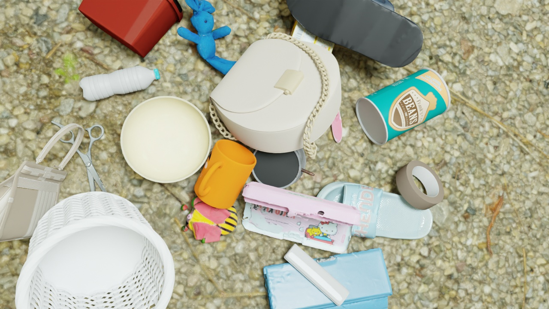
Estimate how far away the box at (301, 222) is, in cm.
68.8
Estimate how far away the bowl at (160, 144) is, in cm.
70.4
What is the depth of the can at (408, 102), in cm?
76.3
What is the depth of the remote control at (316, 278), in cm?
70.8
